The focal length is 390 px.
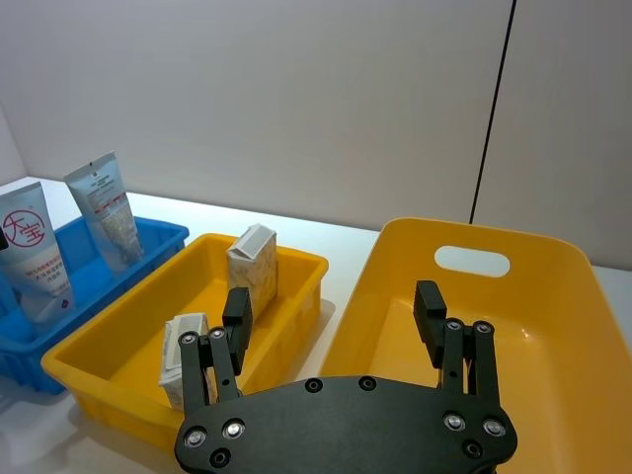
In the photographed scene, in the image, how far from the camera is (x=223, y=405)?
0.117 m

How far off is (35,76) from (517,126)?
843mm

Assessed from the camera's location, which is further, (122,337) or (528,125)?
(528,125)

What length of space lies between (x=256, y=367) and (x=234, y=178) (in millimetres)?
450

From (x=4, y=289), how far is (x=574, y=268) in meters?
0.639

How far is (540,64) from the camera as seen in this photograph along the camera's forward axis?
477 millimetres

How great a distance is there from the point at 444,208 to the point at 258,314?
34.3 cm

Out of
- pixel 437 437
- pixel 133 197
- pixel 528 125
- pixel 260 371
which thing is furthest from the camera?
pixel 133 197

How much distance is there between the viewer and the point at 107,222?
461mm

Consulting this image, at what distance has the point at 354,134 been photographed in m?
0.599

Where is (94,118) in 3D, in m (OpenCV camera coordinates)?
(-0.426, -0.223, 0.733)

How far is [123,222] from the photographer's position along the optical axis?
0.480 m

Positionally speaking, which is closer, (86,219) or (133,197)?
(86,219)

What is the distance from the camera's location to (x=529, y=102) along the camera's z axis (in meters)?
0.502

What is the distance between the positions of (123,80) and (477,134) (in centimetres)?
59.1

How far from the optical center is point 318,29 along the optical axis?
1.760ft

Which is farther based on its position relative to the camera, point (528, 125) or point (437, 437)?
point (528, 125)

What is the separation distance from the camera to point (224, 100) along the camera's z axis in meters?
0.636

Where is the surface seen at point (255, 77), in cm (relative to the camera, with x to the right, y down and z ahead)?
(-9.7, -24.6, 60.1)

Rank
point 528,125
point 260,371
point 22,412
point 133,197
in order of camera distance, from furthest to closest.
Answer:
point 133,197 → point 528,125 → point 22,412 → point 260,371

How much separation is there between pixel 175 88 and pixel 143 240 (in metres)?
0.279

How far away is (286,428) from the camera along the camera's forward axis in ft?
0.357

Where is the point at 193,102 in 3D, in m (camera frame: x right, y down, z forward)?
(-0.211, -0.227, 0.655)
